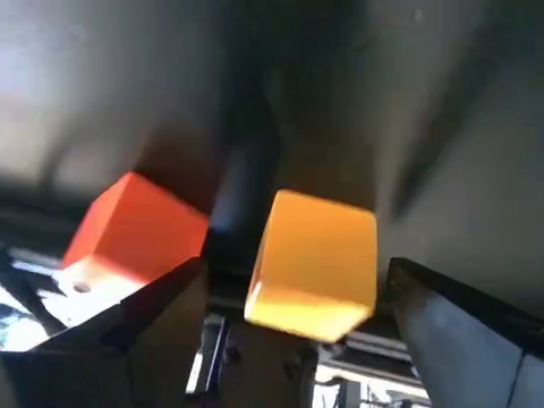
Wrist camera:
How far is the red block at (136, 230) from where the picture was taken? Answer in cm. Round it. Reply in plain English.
Looking through the camera, the red block at (136, 230) is about 10 centimetres away.

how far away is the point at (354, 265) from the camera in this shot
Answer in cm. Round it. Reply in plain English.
From where the picture was taken, the point at (354, 265) is about 10 centimetres away.

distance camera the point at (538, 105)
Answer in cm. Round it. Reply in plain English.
The estimated depth of the point at (538, 105) from the camera is 7 centimetres.

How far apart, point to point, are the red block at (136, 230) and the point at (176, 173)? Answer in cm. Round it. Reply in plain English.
Going straight from the red block at (136, 230) to the point at (176, 173) covers 2 centimetres.

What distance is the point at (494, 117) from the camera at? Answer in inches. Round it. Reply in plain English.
The point at (494, 117) is at a depth of 3 inches.

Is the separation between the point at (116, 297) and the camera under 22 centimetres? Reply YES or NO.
YES.

